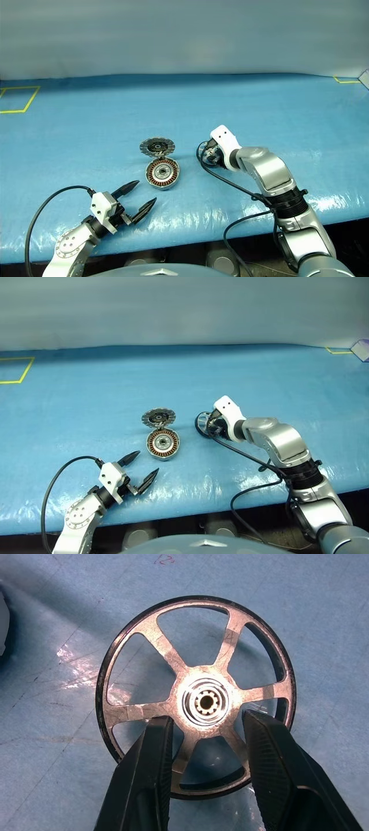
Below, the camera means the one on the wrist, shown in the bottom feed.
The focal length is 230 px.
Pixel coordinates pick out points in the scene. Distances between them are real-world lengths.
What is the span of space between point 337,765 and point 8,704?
0.203 meters

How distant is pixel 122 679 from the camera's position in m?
0.141

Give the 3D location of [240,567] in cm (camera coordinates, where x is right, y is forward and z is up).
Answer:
(4.3, 16.4, 9.2)

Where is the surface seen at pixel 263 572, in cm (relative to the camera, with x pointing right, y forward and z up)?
(6.0, 16.4, 8.8)

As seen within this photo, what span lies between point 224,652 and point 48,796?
12.5 cm

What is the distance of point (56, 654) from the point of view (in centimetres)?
14.5

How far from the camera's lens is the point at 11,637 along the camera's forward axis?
14.8 cm

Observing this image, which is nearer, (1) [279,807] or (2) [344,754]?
(1) [279,807]

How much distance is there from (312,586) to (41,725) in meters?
0.204

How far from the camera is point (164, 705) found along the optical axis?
0.097m

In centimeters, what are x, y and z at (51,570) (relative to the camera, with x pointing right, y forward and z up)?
(-9.4, 16.2, 8.8)

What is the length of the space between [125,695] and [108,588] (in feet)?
0.257

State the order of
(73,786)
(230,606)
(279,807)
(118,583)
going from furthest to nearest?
(118,583), (73,786), (230,606), (279,807)

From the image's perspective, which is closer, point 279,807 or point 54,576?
point 279,807

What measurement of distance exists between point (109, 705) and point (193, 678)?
0.123ft

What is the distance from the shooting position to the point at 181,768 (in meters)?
0.097

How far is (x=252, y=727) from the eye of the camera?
8.6cm

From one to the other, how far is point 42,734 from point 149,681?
7.2 cm

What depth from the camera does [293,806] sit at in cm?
6.0

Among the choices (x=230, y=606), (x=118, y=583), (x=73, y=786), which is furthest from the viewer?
(x=118, y=583)

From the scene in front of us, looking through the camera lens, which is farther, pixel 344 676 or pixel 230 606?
pixel 344 676

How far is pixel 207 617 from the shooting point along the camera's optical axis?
15.1cm

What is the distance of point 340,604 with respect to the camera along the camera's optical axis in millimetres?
158
